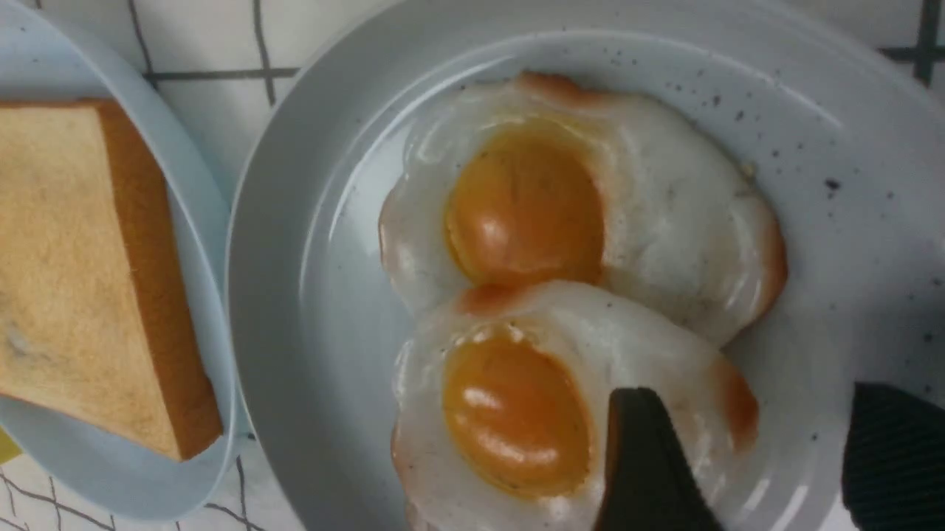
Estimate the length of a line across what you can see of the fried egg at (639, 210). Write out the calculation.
Actual size ≈ 8.3 cm
Endpoints: (395, 185), (777, 225)
Apparent size = √((777 - 395)² + (225 - 185)²) = 384 px
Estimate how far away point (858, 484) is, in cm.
10.8
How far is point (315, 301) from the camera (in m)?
0.181
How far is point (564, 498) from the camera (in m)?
0.148
